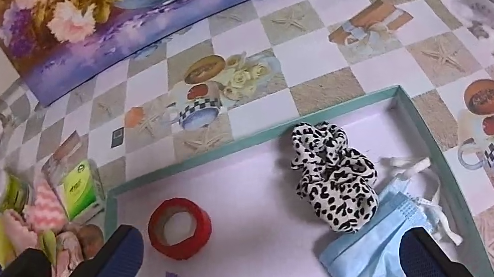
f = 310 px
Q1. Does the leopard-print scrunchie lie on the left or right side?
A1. right

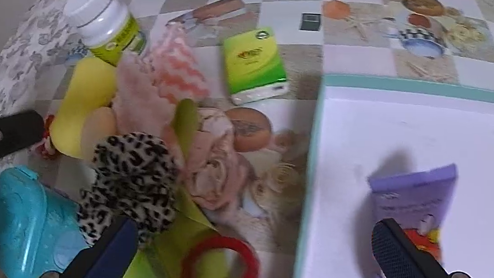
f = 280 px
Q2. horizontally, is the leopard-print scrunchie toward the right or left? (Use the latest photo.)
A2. left

